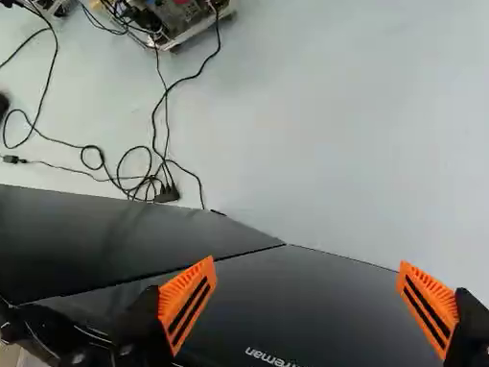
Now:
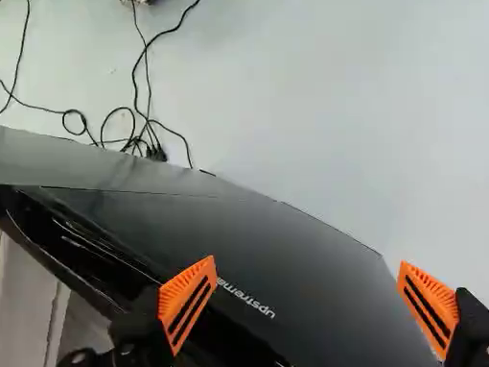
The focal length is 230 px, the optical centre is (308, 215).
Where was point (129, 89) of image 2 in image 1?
[148, 130]
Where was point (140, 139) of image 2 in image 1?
[155, 178]
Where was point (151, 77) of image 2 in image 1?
[169, 120]
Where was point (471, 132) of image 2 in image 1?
[483, 182]
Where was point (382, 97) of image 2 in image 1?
[392, 146]
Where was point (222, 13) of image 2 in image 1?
[241, 64]
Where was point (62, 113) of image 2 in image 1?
[81, 148]
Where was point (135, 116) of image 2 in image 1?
[152, 155]
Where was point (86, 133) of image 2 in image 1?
[103, 168]
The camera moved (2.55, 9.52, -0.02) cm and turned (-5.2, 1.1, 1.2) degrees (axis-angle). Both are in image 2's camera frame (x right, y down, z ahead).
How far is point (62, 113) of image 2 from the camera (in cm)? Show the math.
Match in image 1: (81, 148)
Lens distortion: too large to triangulate
Depth ≈ 123.0 cm
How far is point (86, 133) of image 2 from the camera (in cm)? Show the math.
Match in image 1: (103, 168)
Lens distortion: too large to triangulate
Depth ≈ 119.7 cm
